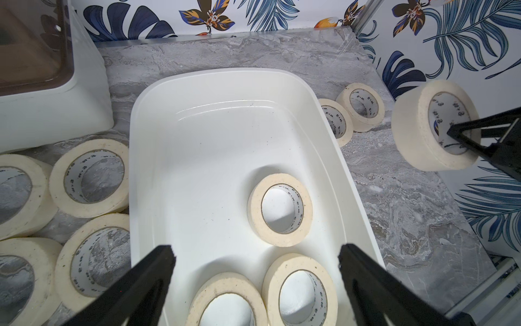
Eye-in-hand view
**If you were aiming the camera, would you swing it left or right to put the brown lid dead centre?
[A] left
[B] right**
[A] left

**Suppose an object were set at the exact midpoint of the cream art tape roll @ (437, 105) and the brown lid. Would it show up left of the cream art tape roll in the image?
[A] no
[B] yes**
[B] yes

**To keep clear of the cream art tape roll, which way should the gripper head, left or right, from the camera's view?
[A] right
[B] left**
[B] left

